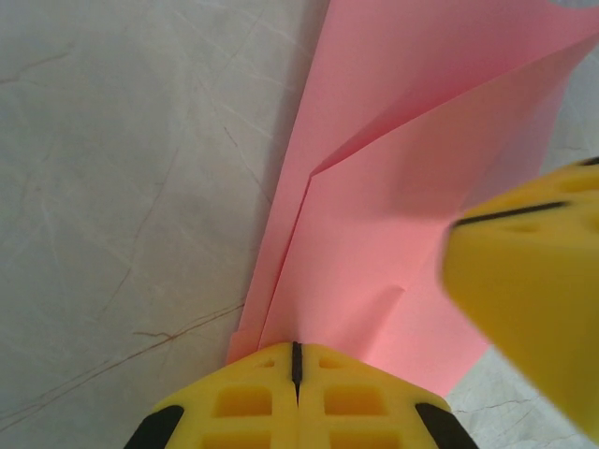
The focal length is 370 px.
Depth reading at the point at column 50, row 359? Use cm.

approx. 6.7 centimeters

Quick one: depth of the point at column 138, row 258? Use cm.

approx. 7.0 centimeters

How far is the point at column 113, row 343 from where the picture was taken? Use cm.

approx. 7.2 centimeters

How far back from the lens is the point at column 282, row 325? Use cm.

approx. 8.9 centimeters

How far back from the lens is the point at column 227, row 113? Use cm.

approx. 7.0 centimeters

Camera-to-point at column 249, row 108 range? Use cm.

approx. 7.2 centimeters

